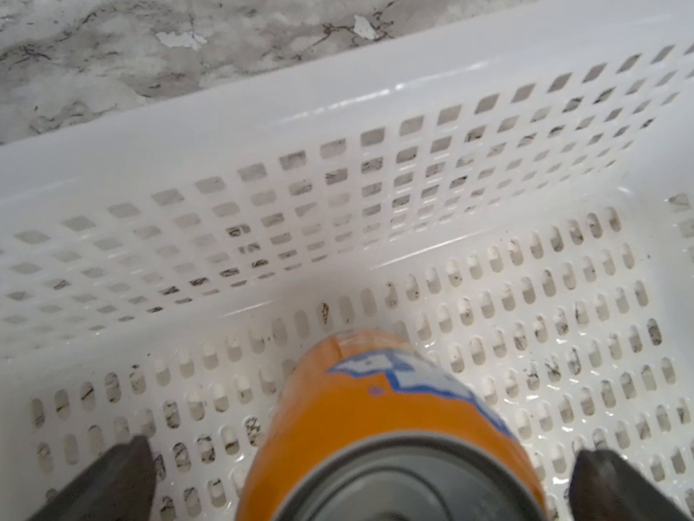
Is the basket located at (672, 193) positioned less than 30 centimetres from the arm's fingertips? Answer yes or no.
Yes.
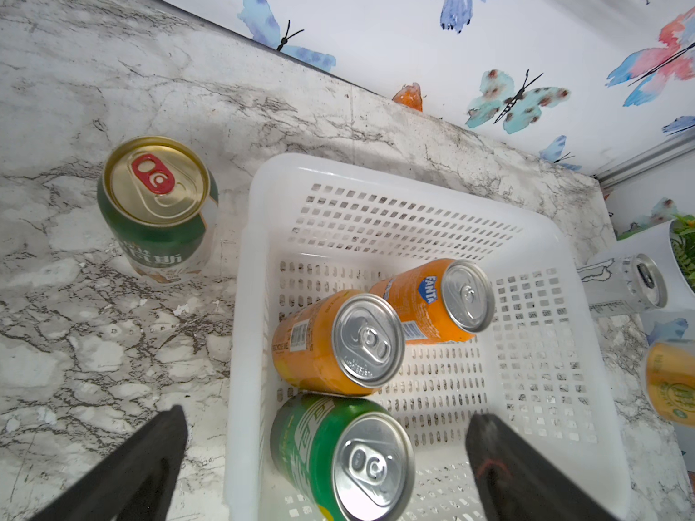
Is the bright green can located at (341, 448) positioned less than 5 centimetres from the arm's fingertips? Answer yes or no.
No.
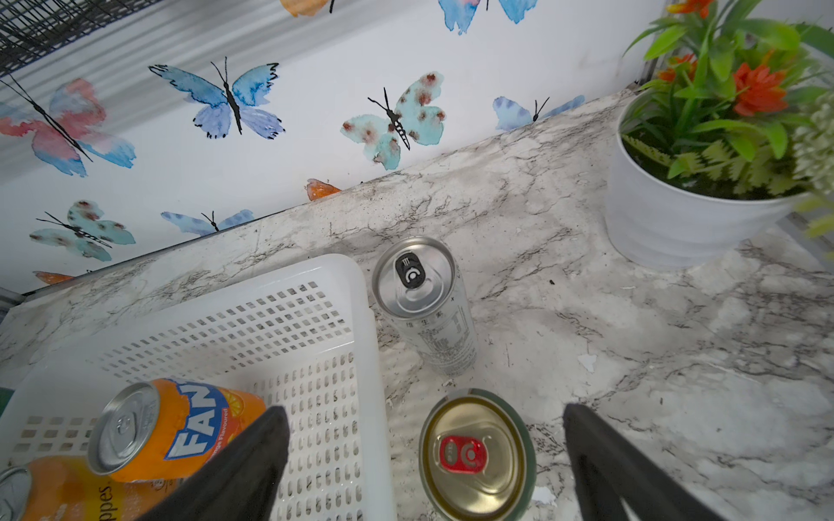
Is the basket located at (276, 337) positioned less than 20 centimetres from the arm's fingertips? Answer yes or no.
No.
